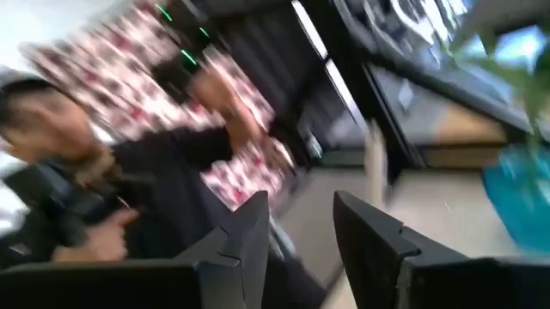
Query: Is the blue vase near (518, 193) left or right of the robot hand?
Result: right
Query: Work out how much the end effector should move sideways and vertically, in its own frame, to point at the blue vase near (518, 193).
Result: right 0.201 m; down 0.063 m
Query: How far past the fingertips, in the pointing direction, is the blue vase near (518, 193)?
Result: 0.122 m
